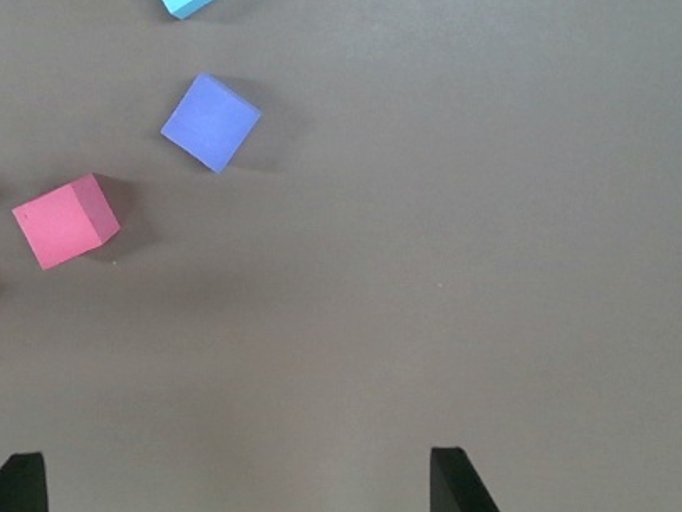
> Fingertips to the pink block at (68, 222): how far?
about 43.3 cm
